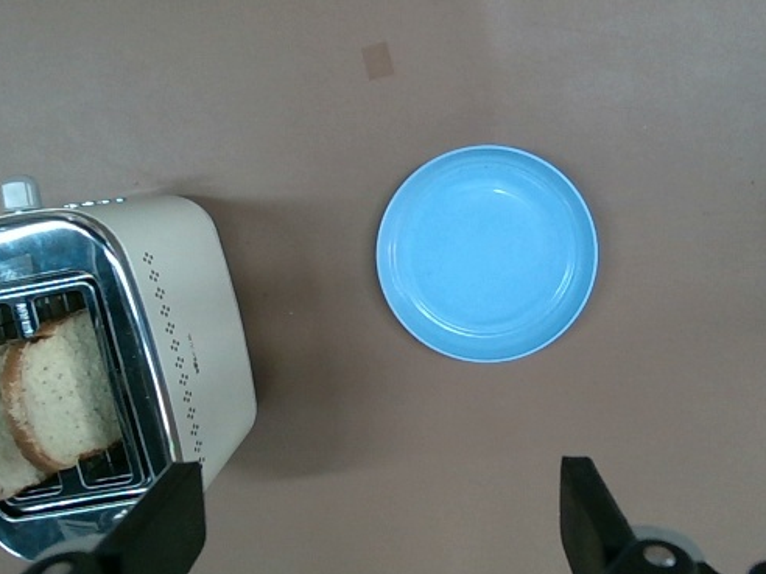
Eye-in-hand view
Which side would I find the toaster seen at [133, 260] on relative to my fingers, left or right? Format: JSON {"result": "left"}
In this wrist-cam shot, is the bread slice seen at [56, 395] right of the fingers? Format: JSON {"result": false}
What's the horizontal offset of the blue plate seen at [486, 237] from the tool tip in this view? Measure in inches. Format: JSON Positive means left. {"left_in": -2.6}
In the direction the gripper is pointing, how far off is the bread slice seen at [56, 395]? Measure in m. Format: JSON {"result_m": 0.224}
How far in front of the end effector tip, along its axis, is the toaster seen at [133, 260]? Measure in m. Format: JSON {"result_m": 0.249}
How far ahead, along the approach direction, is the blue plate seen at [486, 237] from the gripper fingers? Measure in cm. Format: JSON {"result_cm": 39.5}
